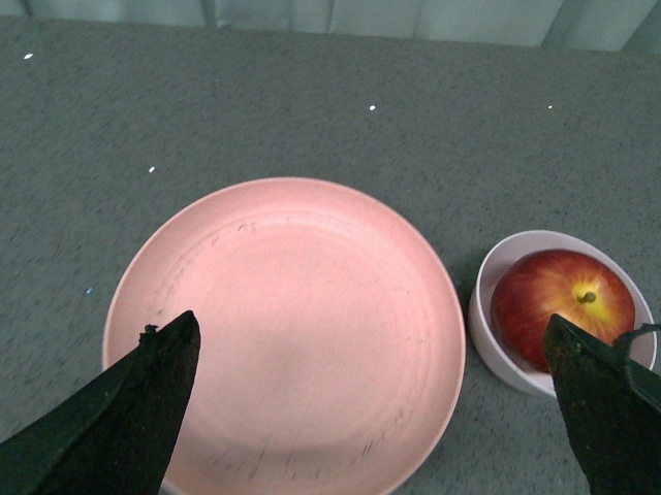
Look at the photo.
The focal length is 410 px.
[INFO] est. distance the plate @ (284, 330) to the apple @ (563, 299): 17.2 centimetres.
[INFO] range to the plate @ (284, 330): 27.8 centimetres.
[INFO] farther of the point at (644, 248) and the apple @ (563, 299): The point at (644, 248).
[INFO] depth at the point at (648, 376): 7.7 centimetres.
